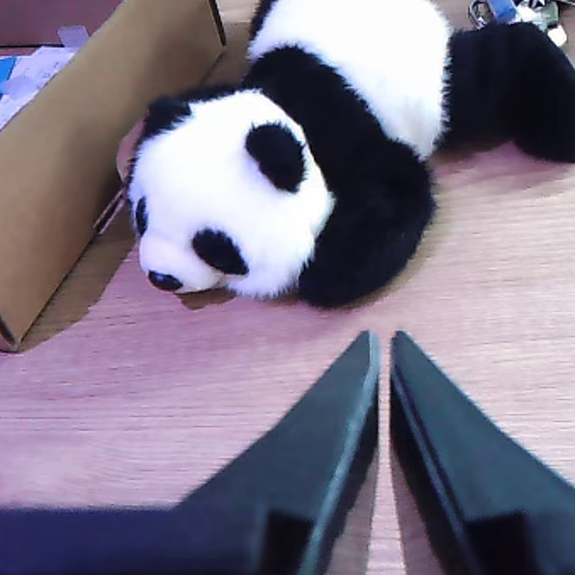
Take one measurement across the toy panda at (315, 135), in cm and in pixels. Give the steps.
Physical size ≈ 15.9 cm
Edges: (140, 246), (490, 25)
Apparent size = sqrt((490 - 140)^2 + (246 - 25)^2) = 414 px
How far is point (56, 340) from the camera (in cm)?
26.8
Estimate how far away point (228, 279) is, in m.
0.262
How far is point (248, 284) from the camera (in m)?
0.261
